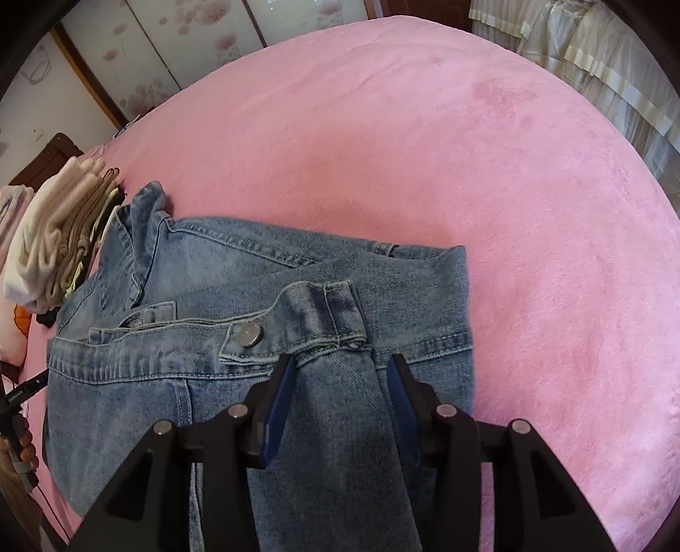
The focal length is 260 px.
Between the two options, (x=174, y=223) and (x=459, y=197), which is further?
(x=174, y=223)

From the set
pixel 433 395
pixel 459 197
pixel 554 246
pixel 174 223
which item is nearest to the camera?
pixel 433 395

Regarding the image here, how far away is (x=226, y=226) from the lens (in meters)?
0.189

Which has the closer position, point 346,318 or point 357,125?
point 346,318

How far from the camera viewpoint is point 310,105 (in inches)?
11.30

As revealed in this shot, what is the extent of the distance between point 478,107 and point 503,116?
2.9 centimetres

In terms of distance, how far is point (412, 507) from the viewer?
0.080 m

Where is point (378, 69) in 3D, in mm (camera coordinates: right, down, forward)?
(58, -327, 314)

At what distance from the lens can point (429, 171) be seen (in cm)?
17.9

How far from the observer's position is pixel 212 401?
0.128 meters

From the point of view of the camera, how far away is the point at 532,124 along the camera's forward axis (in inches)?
7.19

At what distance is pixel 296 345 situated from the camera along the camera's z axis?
0.128m

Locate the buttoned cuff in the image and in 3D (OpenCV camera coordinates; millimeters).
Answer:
[249,334], at (-52, 33, 141)

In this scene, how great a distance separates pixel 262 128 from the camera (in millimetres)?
288

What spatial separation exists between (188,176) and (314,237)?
9.83 inches

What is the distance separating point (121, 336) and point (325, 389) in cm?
19.3

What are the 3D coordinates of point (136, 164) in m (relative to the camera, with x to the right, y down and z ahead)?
(-0.486, -0.278, 0.447)

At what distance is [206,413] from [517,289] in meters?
0.193
